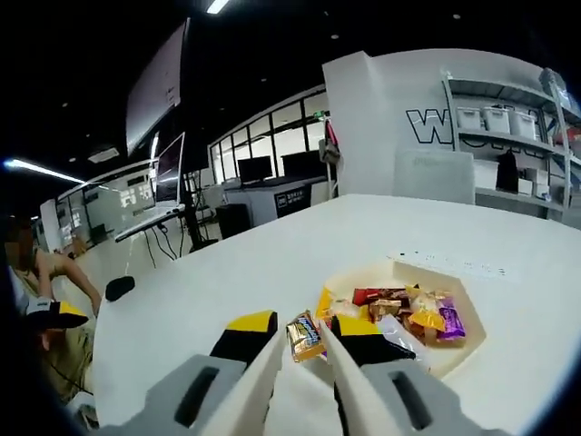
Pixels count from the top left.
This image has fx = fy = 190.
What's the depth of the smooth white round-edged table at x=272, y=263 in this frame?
39.8 centimetres
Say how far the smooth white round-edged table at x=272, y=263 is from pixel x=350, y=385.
36.3 centimetres
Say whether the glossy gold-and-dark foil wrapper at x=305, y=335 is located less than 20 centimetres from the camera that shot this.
yep
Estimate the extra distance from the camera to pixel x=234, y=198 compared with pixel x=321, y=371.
245.6 centimetres
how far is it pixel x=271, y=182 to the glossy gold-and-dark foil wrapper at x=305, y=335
254.1 centimetres
